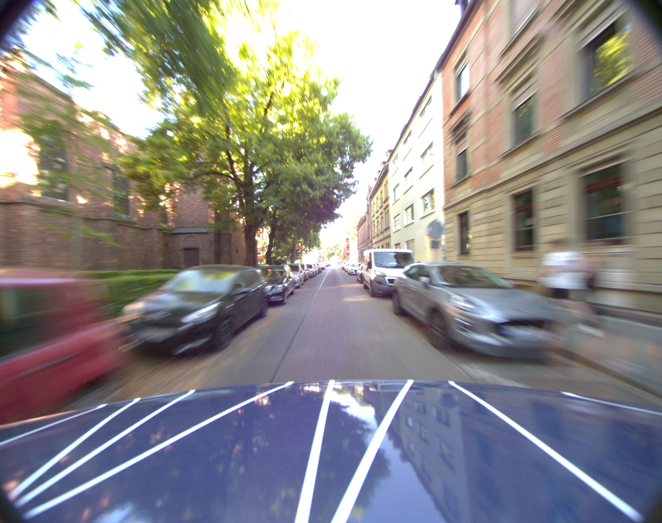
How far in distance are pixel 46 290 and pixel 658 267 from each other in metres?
9.19

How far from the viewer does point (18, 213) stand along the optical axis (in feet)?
42.1

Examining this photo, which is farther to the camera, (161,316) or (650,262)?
(650,262)

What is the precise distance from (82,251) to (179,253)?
9452 mm

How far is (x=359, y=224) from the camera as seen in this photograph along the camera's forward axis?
190 ft

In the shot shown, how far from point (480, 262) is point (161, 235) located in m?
26.9

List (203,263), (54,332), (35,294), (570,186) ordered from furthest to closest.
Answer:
(203,263)
(570,186)
(35,294)
(54,332)

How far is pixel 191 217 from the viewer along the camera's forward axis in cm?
2736

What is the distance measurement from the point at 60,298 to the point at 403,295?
571 centimetres

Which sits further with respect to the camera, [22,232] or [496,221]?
[22,232]

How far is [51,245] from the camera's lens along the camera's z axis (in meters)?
15.0

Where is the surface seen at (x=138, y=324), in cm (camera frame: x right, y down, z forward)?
(-299, 93, 358)

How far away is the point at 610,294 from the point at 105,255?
26023 mm

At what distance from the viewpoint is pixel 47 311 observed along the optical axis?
6.05 ft

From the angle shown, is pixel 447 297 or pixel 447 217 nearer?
pixel 447 297

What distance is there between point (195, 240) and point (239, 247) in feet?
23.7

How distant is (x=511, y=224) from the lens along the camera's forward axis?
8162 mm

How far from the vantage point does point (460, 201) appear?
35.2ft

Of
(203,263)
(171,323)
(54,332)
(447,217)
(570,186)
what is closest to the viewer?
(54,332)

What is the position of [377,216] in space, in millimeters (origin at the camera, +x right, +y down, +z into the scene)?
(6320, -6664, 32697)

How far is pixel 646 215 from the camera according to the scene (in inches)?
180

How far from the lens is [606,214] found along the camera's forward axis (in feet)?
20.3

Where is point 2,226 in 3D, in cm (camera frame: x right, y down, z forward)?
(-1819, -207, 1282)
